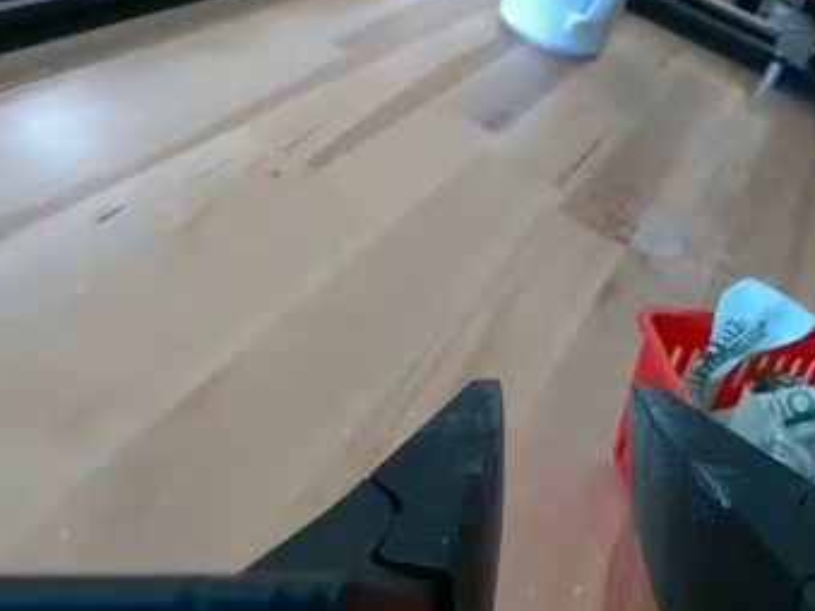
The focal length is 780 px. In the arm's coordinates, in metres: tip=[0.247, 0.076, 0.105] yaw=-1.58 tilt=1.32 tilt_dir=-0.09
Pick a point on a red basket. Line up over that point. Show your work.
Red basket: at (674, 328)
Spot straight below the gripper: below the picture
Error right in the picture ≈ 0.065 m
Error up in the picture ≈ 0.122 m
Picture right, in the arm's axes = (cos(yaw), sin(yaw)) = (cos(-1.58), sin(-1.58)) = (-0.009, -1.000)
Picture up, in the arm's axes = (-sin(yaw), cos(yaw)) = (1.000, -0.009)
Move = error right · picture right + error up · picture up = 0.065 · (-0.009, -1.000) + 0.122 · (1.000, -0.009) = (0.121, -0.066) m
New position = tip + move = (0.247, 0.076) + (0.121, -0.066) = (0.368, 0.010) m
Length of the move = √(0.121² + (-0.066)²) = 0.138 m
Lined up to begin with (within 0.02 m)? 0.138 ≥ 0.02, so no
